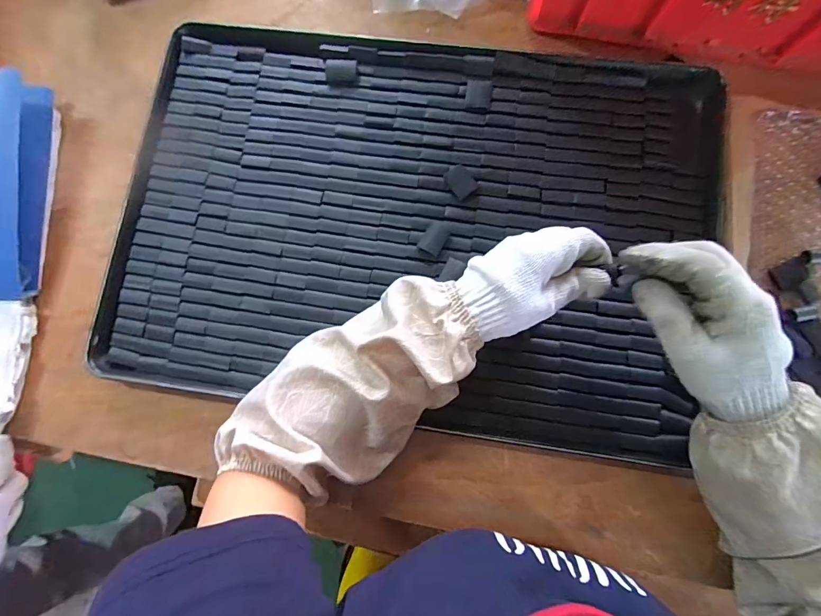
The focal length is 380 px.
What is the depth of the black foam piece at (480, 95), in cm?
40.3
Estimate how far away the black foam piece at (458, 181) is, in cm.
38.9
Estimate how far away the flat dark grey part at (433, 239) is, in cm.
38.3
